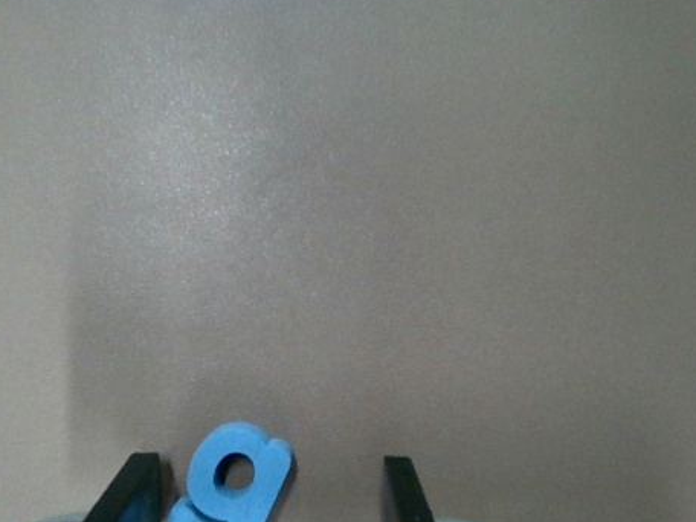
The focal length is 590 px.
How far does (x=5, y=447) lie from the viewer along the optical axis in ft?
0.496

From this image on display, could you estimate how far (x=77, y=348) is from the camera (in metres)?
0.156

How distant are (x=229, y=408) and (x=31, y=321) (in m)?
0.060

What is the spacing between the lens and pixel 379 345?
16.0 cm

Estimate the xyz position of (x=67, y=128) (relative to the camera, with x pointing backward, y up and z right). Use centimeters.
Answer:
(-16.3, 3.8, -8.0)

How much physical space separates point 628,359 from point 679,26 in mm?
96

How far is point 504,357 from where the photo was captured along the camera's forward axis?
0.161m

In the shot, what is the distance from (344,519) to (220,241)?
0.081 metres

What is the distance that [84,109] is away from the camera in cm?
16.4

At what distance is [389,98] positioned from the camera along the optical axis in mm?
169

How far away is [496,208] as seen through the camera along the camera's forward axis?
16.6cm

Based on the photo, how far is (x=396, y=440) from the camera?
0.514 ft

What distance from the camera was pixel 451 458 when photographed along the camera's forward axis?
157 millimetres

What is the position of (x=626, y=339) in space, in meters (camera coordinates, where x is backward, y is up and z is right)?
(-0.163, -0.021, 0.074)

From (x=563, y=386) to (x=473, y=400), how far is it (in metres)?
0.024

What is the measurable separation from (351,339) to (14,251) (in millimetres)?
97

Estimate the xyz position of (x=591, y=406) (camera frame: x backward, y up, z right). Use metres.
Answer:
(-0.160, -0.039, 0.064)

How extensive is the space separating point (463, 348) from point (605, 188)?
0.059 m
